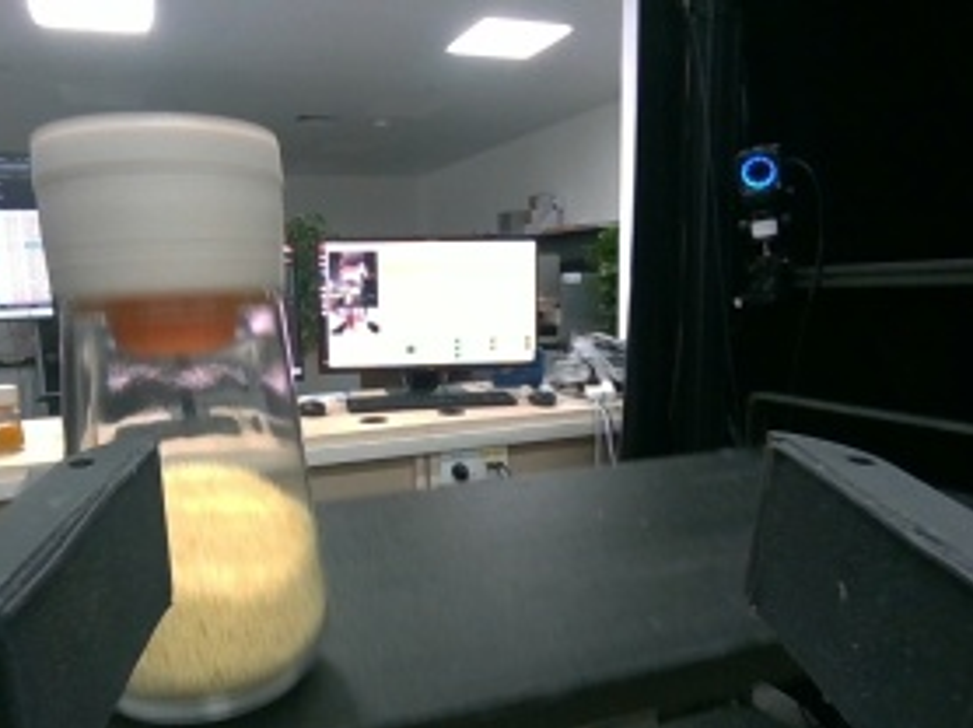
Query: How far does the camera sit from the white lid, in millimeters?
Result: 156 mm.
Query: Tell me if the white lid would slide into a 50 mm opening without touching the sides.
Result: Yes.
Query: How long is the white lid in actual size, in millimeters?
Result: 52 mm.
